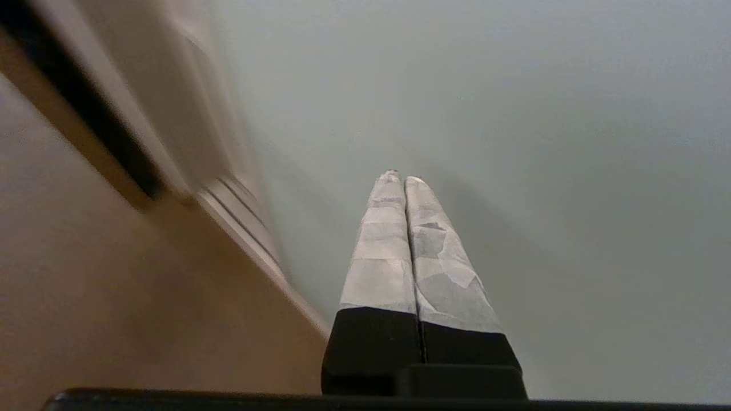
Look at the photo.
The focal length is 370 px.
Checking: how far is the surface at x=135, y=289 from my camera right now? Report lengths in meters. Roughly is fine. 0.93m
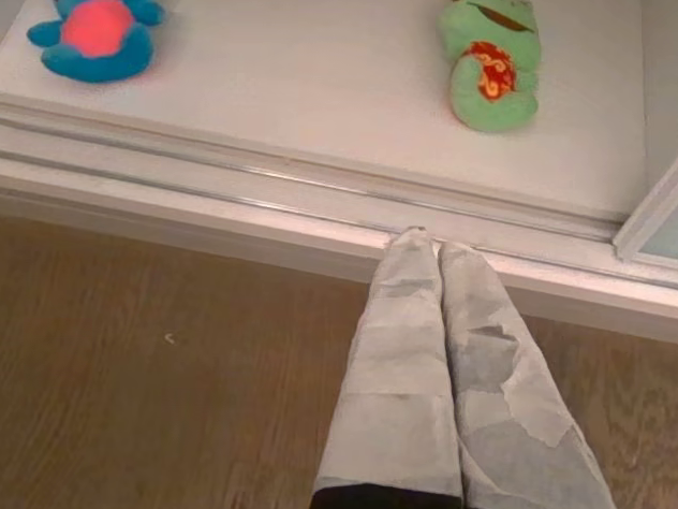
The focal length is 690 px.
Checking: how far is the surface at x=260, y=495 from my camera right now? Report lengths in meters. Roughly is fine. 0.68m
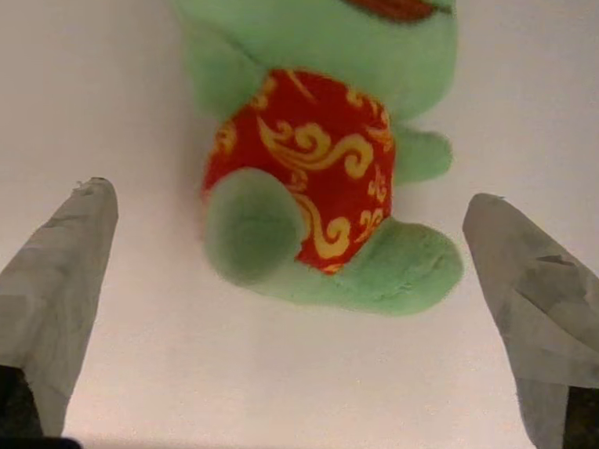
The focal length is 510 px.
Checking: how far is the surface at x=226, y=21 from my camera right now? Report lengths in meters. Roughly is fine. 0.17m
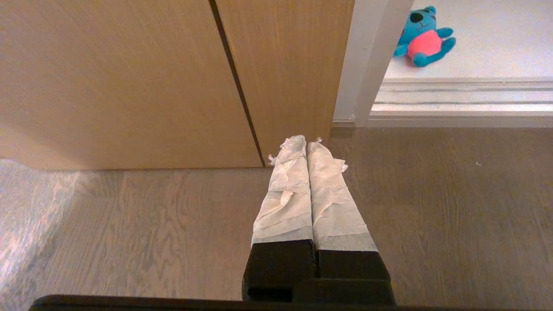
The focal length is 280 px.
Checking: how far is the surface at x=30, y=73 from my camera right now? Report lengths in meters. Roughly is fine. 0.42m
